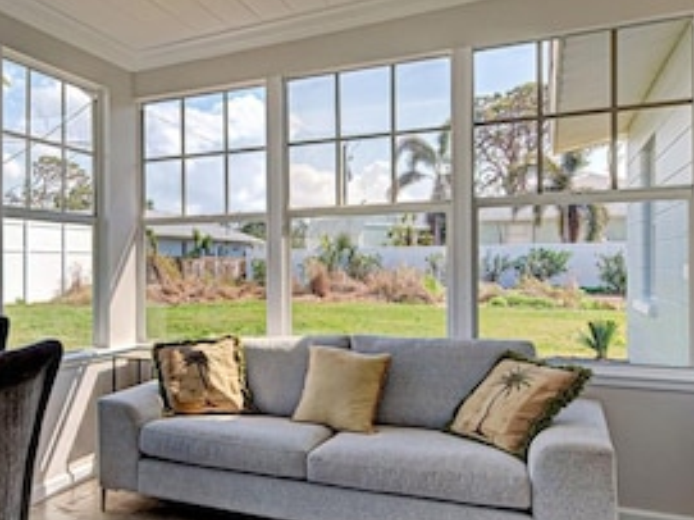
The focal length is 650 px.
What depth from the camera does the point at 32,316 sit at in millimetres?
3211

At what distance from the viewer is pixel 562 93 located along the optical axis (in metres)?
3.64

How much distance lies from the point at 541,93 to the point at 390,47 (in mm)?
789

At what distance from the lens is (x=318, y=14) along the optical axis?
12.1 feet

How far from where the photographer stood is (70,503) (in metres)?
3.14

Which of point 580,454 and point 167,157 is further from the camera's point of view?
point 167,157

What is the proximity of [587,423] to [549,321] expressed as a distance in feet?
2.36

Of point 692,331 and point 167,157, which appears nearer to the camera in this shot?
point 692,331

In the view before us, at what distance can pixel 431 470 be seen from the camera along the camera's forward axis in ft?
9.07

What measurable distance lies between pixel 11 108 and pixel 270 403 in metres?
2.08

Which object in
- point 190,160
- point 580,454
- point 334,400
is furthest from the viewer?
point 190,160

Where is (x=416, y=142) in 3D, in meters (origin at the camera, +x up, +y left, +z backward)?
(0.64, -0.31, -3.80)

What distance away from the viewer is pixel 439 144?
12.4 ft

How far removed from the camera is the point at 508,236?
367cm

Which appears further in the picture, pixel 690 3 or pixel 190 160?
pixel 190 160

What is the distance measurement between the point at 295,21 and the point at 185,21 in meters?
0.63

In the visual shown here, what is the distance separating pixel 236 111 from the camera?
4072 millimetres

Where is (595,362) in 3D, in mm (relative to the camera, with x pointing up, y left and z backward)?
(-492, -1097, -3588)

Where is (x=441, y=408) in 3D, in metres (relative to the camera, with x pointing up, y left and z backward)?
(-0.70, -0.38, -3.30)

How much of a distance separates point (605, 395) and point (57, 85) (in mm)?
3243

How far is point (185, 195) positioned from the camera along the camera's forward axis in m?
4.11

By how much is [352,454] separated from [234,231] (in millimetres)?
1723

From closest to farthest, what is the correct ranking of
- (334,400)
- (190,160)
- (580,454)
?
(580,454) → (334,400) → (190,160)
